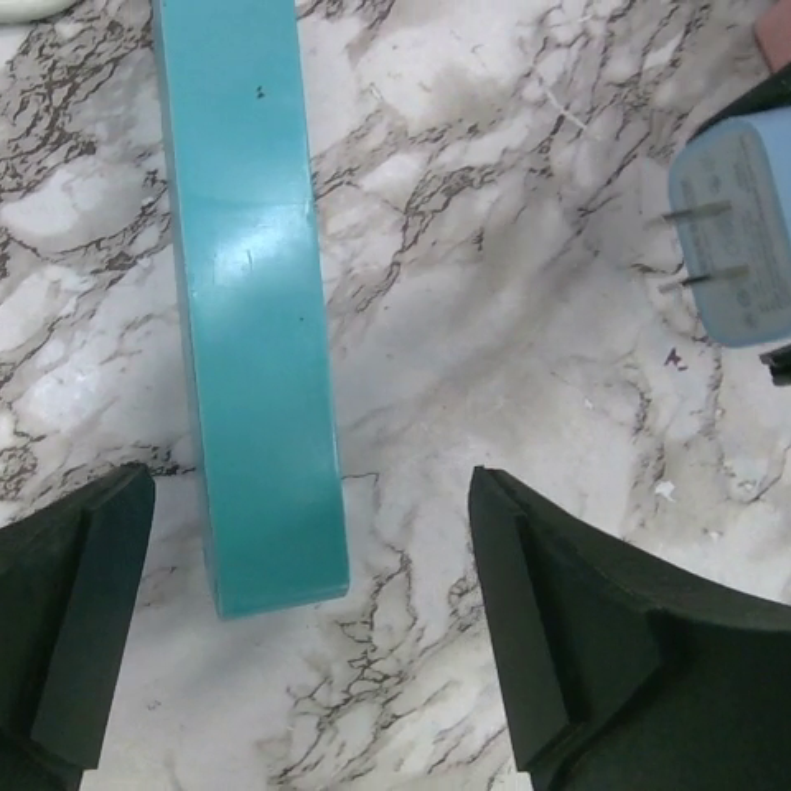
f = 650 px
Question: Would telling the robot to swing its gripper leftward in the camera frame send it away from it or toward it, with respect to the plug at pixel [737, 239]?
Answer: away from it

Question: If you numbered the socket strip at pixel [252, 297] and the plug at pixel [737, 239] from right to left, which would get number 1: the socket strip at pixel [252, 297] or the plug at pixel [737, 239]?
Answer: the plug

